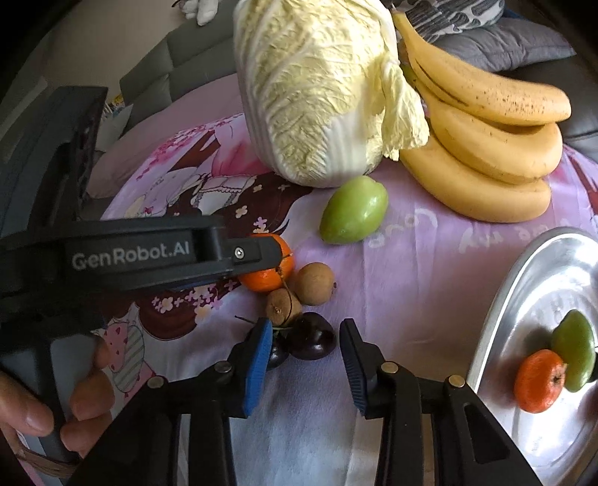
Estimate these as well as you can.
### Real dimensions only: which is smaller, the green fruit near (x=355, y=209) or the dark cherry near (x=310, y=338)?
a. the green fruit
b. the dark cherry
b

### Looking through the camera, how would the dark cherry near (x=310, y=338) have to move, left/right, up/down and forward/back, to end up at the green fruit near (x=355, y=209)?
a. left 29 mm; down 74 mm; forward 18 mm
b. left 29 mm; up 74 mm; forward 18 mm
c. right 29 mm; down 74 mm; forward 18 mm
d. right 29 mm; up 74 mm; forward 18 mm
d

